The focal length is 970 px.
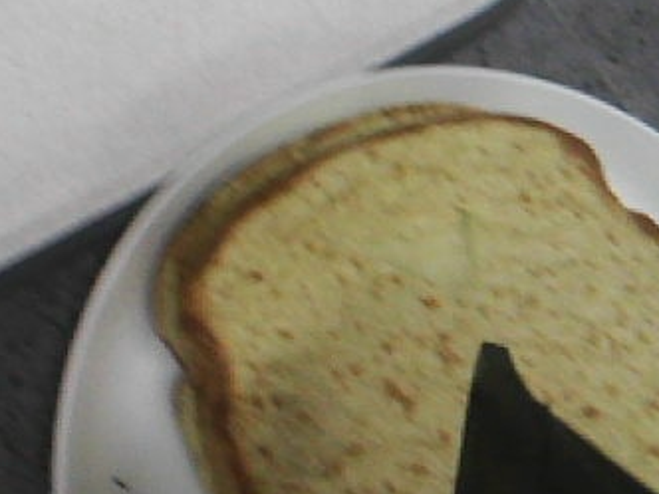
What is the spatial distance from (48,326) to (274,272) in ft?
0.194

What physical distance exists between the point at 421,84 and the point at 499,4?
1.85 inches

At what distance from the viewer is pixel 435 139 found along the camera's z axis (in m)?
0.206

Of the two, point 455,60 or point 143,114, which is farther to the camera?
point 455,60

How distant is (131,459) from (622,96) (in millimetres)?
164

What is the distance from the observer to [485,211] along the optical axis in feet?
0.676

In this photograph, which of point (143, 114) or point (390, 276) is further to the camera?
point (143, 114)

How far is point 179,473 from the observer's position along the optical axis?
0.208 m

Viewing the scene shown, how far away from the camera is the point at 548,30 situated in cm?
27.4

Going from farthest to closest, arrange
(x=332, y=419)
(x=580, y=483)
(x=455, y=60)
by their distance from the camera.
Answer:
1. (x=455, y=60)
2. (x=332, y=419)
3. (x=580, y=483)

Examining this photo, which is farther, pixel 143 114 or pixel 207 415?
pixel 143 114

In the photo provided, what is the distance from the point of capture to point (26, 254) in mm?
213

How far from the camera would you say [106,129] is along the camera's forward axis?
22.5 cm

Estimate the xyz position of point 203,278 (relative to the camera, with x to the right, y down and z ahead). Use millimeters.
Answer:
(-24, 6, 186)

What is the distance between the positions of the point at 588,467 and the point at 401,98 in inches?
5.71

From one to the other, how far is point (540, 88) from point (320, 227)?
8.0 cm

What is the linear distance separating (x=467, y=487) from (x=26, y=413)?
0.388 ft

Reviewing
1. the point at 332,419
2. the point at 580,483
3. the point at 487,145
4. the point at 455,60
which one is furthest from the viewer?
the point at 455,60

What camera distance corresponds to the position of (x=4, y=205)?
0.215 m

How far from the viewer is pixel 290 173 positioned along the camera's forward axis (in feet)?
0.664

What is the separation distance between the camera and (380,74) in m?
0.231

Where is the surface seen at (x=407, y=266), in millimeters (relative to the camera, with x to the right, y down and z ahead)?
(16, 4, 197)

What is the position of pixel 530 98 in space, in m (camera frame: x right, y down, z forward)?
(0.049, -0.036, 0.243)
